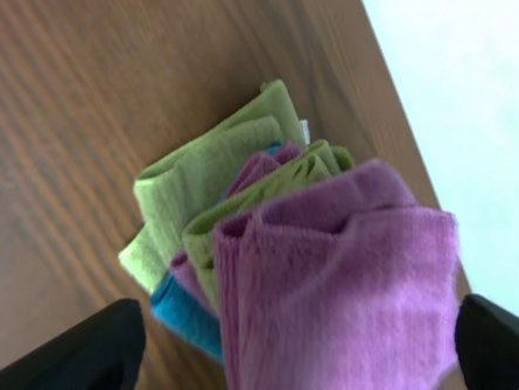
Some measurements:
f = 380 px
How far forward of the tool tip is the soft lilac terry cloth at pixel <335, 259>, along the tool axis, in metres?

0.062

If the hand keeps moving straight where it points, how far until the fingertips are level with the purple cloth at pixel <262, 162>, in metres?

0.138

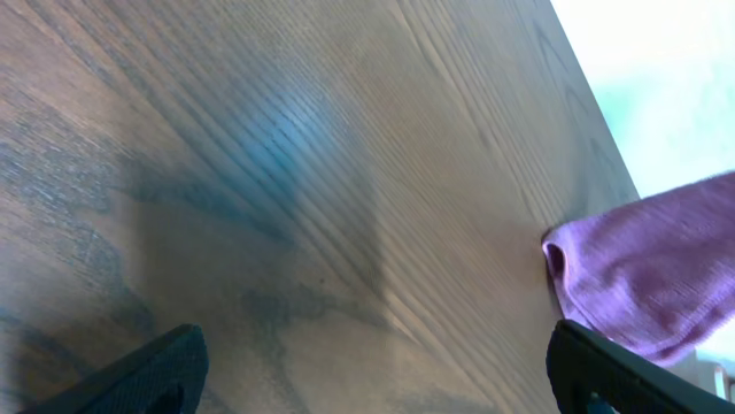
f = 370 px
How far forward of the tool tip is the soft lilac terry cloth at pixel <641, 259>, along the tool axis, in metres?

0.211

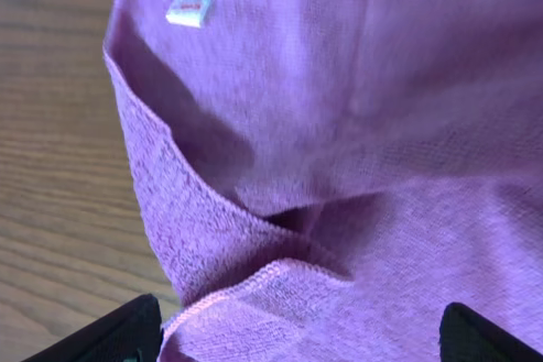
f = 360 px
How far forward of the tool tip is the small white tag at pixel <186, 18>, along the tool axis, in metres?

0.150

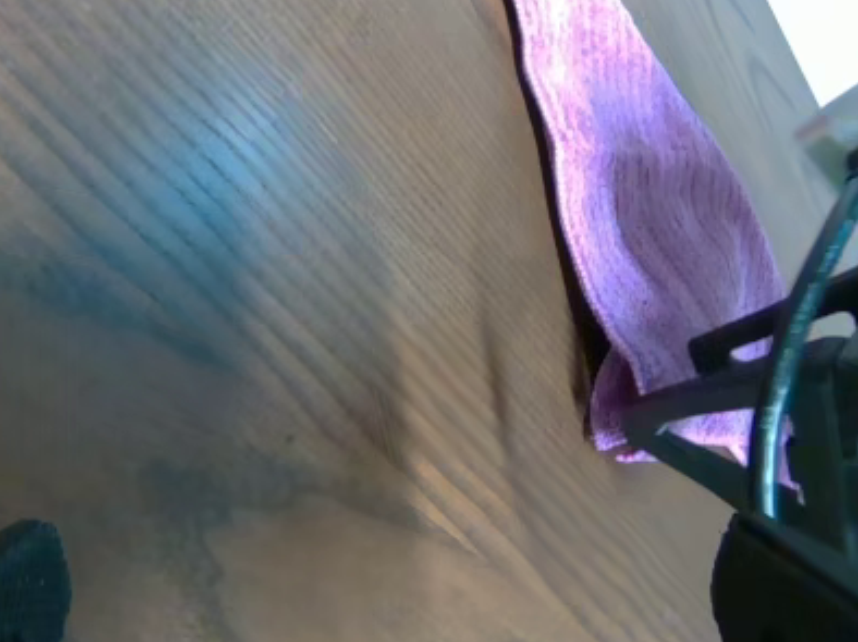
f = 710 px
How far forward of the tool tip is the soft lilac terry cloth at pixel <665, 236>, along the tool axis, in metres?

0.244

